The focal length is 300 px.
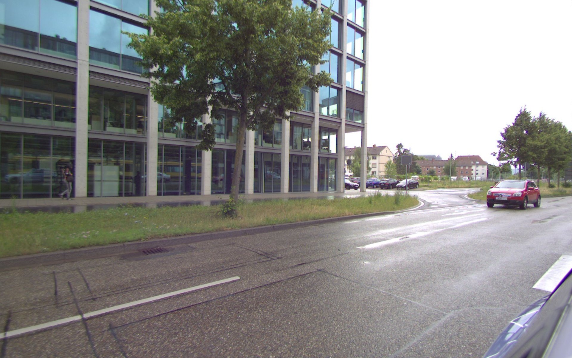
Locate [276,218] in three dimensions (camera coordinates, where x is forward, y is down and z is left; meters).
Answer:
(10.08, 1.40, 0.18)

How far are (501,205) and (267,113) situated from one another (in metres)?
15.3

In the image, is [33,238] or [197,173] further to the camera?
[197,173]

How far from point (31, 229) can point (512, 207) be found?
20.8 meters

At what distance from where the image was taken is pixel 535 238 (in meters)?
7.64

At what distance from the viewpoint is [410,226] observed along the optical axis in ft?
30.6

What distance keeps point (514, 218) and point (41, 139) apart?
23559mm

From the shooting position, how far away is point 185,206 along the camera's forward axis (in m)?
13.3

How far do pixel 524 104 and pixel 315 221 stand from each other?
1559 inches

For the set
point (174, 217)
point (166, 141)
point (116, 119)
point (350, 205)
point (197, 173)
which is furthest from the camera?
point (116, 119)

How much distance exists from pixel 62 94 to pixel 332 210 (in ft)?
55.4

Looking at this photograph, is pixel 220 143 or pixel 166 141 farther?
pixel 220 143

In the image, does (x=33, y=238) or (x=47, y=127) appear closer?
(x=33, y=238)

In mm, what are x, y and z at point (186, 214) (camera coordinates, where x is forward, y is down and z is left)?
(10790, 1379, 3500)

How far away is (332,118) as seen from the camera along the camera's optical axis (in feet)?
98.3

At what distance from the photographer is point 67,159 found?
17.5m

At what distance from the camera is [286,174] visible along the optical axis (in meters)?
25.9

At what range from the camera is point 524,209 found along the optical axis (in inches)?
601

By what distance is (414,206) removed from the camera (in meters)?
15.5

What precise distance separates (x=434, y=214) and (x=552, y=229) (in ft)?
12.6

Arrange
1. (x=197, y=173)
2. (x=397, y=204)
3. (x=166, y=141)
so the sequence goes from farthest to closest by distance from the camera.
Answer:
(x=197, y=173) > (x=166, y=141) > (x=397, y=204)

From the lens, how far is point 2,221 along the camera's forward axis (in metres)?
8.54

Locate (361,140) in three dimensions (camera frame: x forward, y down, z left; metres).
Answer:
(33.68, -3.82, -9.02)
